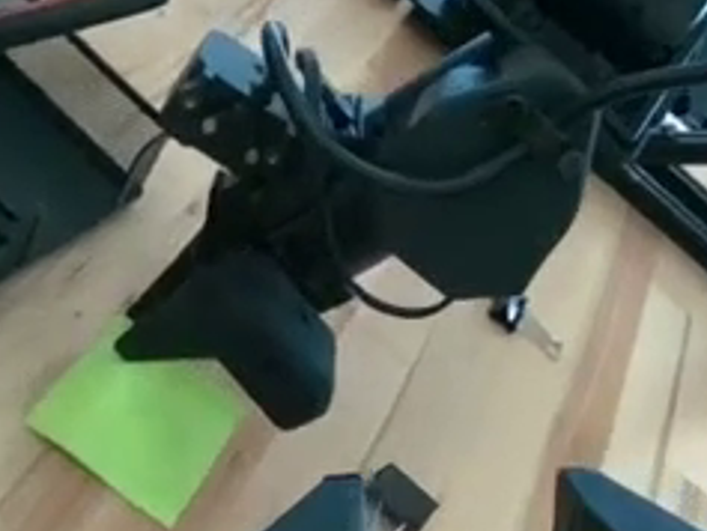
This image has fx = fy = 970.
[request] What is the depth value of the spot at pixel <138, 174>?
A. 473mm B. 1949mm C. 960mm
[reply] A. 473mm
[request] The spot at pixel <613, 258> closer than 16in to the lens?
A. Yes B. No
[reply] B. No
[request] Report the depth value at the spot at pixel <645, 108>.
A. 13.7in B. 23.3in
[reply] A. 13.7in
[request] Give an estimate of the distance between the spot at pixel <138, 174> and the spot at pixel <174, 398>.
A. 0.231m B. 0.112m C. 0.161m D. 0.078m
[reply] B. 0.112m
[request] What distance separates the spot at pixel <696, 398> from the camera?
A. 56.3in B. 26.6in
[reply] B. 26.6in
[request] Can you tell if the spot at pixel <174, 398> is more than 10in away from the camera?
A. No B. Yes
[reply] B. Yes
